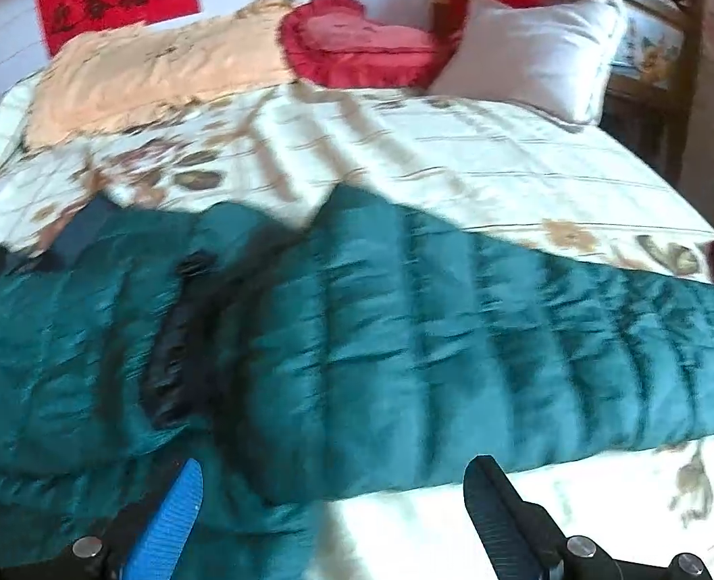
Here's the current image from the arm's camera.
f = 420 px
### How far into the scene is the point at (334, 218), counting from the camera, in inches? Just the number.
8.5

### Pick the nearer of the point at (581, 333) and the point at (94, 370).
point at (94, 370)

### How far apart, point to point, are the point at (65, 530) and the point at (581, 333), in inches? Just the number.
11.7

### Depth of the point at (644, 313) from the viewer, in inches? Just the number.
9.3

